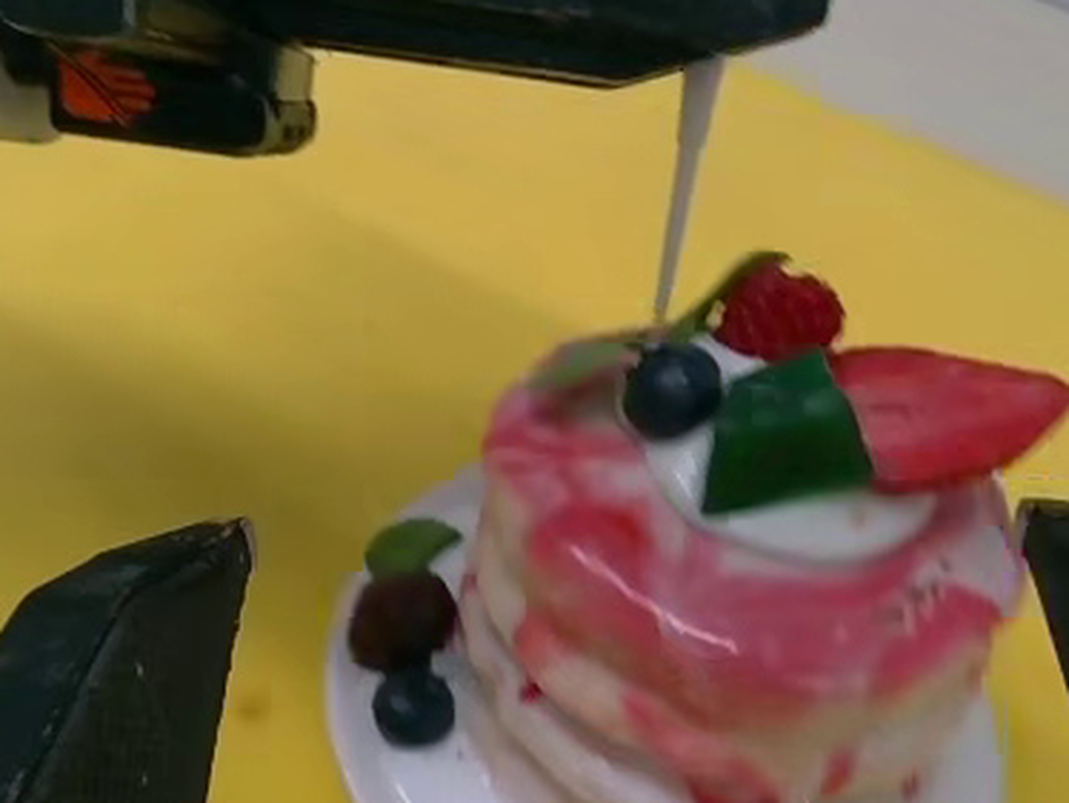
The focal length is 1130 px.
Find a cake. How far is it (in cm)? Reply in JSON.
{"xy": [747, 575], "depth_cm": 15.0}
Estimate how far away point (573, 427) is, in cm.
17.0
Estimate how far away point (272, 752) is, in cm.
19.6
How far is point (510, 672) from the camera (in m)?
0.18
